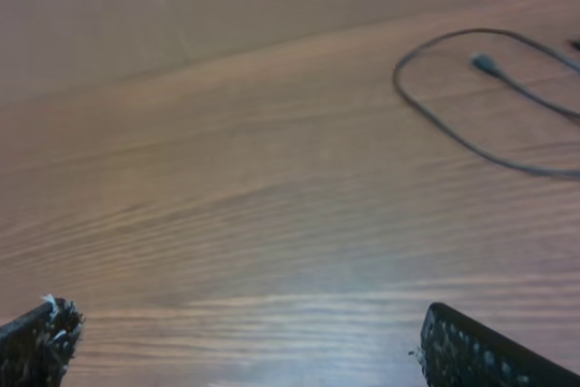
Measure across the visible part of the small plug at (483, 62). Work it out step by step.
Physical size ~ 3.3 cm
Endpoints: (472, 57), (499, 70)
Size in the image = sqrt((499 - 472)**2 + (70 - 57)**2) = 30 px
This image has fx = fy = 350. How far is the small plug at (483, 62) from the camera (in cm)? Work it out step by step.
Depth = focal length * physical size / size in the image = 350 * 3.3 / 30 = 38.5 cm
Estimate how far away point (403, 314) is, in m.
0.271
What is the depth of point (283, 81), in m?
0.466
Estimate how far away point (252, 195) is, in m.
0.372
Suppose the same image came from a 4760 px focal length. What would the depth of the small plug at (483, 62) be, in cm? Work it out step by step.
Depth = focal length * physical size / size in the image = 4760 * 3.3 / 30 = 523.6 cm
